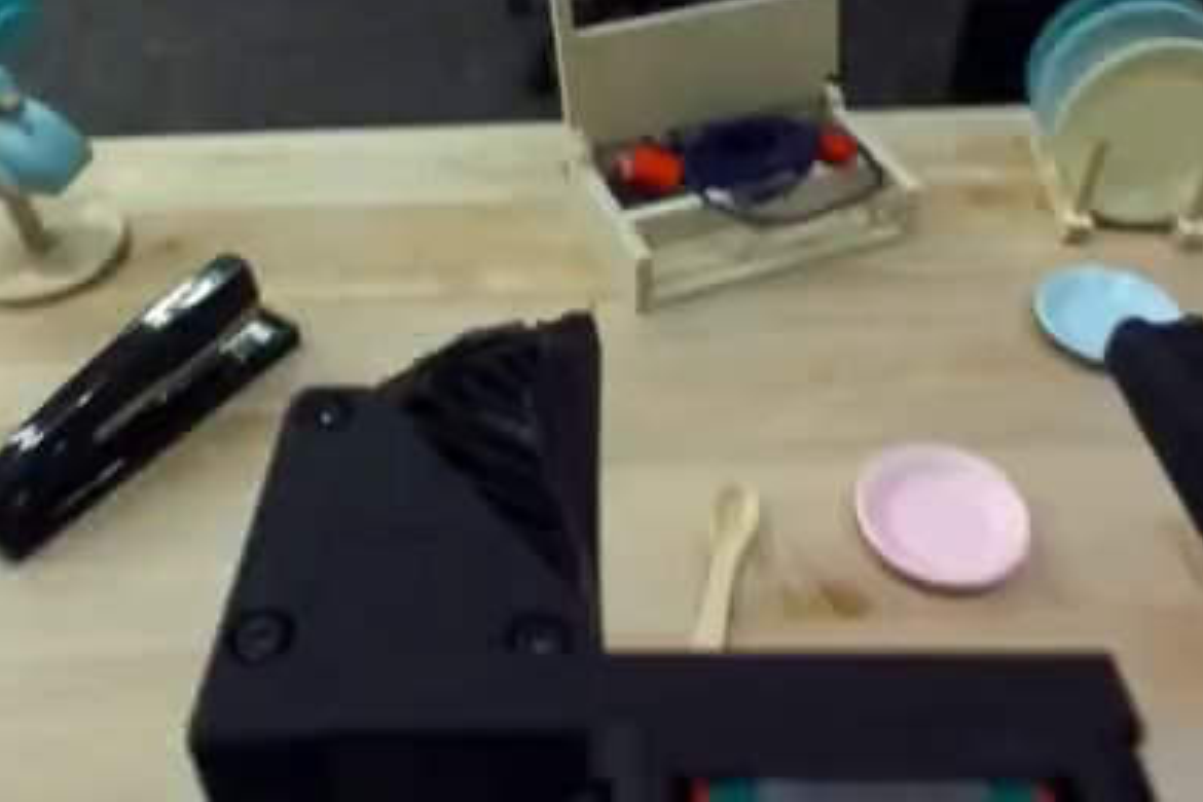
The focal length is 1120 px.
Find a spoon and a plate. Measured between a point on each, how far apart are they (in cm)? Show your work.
Spoon: pixel (726, 562), depth ≈ 51.3 cm
Plate: pixel (939, 516), depth ≈ 52.7 cm
Offset across the image ≈ 10.3 cm
Depth offset = 52.7 − 51.3 = 1.4 cm
Distance = √(offset across the image² + depth offset²) = √(10.3² + 1.4²) = 10.4 cm
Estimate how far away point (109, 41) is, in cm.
248.5
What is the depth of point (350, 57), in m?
2.435
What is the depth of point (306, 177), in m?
0.742
